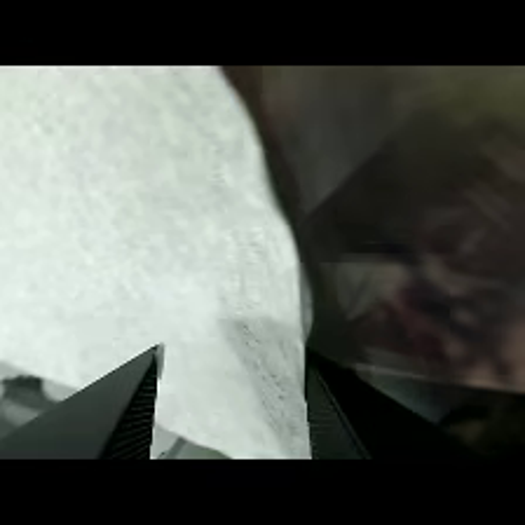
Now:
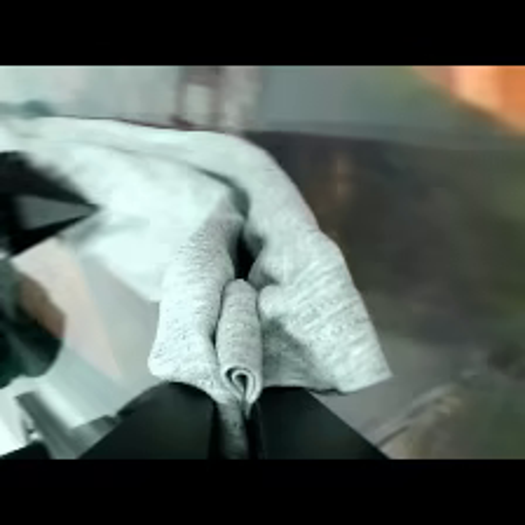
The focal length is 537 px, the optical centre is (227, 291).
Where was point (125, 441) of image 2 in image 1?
on the gripper
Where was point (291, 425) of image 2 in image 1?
on the gripper
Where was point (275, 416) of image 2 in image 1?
on the gripper
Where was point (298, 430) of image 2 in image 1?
on the gripper
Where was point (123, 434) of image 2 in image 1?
on the gripper
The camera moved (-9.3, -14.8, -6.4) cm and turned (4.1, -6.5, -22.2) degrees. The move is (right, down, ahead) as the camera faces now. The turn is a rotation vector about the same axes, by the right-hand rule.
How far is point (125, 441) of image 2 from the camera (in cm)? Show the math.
Match in image 1: it moves with the camera, so can't triangulate
Depth by eye ≈ 13.0 cm
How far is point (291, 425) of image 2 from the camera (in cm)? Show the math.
Match in image 1: it moves with the camera, so can't triangulate
Depth by eye ≈ 13.6 cm
